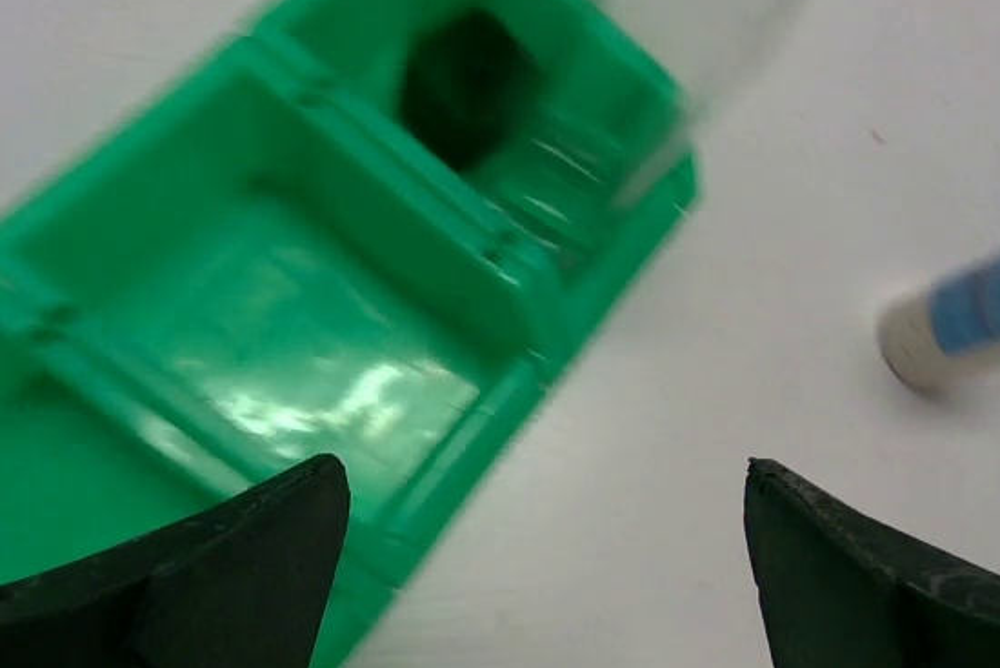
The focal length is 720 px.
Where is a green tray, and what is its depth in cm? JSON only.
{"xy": [260, 284], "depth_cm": 31.6}
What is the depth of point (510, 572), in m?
0.327
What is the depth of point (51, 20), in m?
0.313
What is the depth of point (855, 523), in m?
0.105
